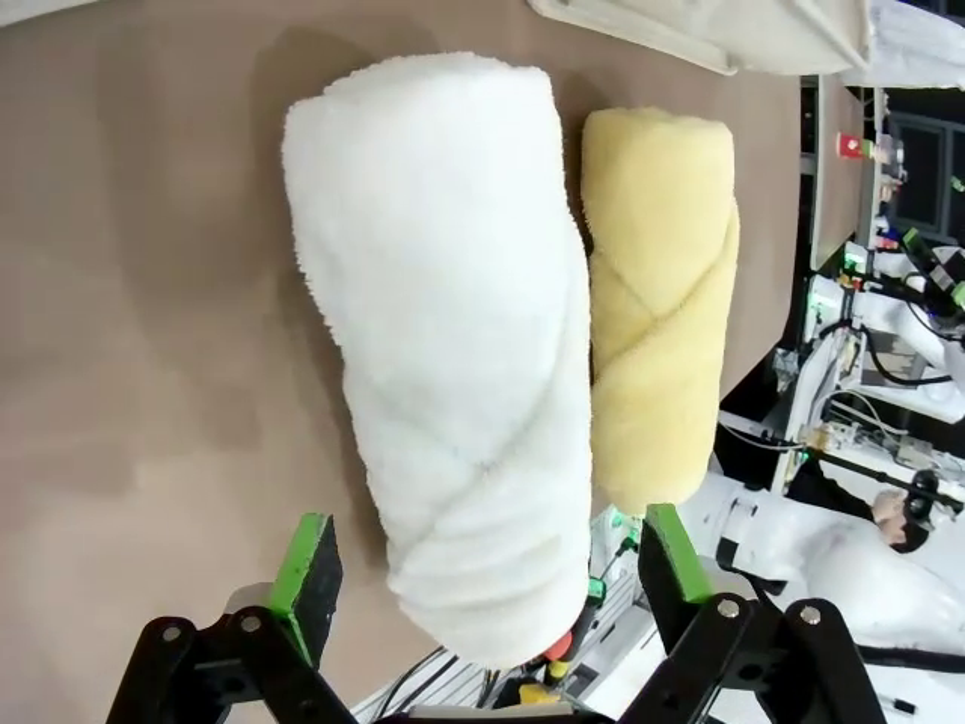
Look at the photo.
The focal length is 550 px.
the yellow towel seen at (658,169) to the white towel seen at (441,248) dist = 14.0 centimetres
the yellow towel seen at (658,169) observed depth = 22.0 centimetres
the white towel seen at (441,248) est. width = 7.6 centimetres
